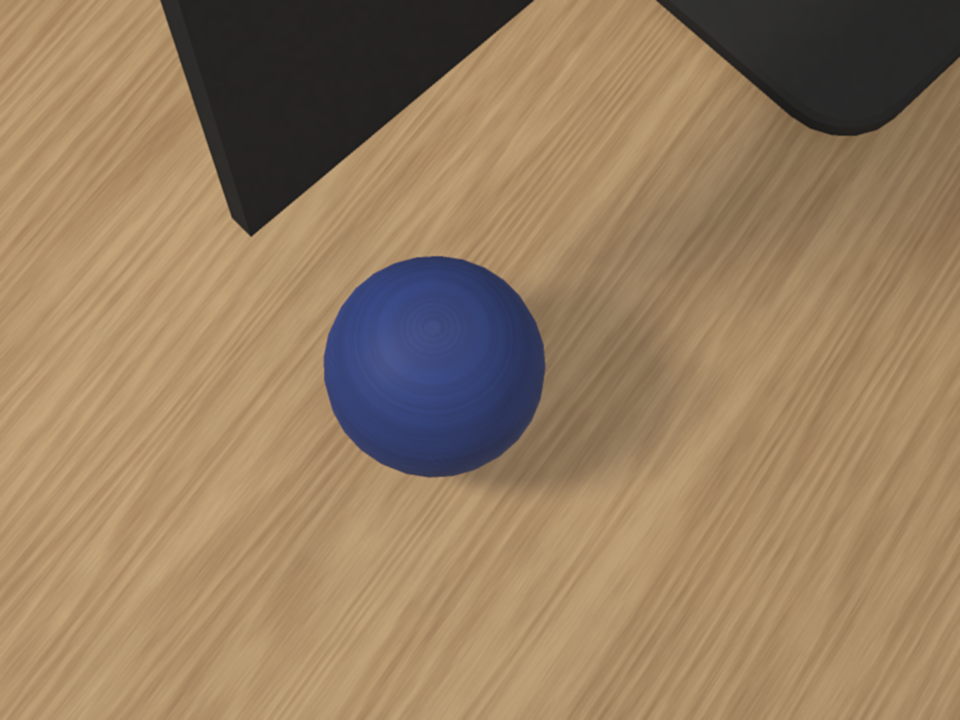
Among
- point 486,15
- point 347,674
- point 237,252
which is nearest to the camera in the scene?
point 486,15

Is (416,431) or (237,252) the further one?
(237,252)

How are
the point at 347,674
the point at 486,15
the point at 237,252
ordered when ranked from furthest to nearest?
1. the point at 237,252
2. the point at 347,674
3. the point at 486,15

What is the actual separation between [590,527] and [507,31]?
7.13 inches

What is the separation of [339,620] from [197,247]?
0.135 m

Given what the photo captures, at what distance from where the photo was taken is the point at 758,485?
475 millimetres

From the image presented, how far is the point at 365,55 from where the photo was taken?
37.4 centimetres

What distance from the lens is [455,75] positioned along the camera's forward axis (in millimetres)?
523

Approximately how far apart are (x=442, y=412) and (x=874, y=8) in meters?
0.227

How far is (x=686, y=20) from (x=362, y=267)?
145 millimetres

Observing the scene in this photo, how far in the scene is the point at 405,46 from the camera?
38.7cm

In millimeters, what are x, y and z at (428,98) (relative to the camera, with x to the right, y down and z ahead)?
(-18, -91, 520)

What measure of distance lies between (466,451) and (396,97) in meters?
0.102

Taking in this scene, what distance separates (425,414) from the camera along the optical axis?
0.420 m

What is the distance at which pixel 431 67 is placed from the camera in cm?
40.9

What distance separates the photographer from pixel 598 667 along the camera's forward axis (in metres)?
0.454

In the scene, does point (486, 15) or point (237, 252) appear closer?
point (486, 15)

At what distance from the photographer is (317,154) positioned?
1.295ft

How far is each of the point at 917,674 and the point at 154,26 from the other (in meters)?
0.335

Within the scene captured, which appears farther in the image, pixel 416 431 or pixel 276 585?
pixel 276 585

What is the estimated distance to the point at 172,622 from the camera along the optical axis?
45.7cm

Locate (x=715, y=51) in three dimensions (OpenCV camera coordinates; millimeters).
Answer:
(83, -108, 526)

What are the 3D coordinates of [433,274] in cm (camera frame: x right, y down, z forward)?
(-1.3, -2.5, 43.1)
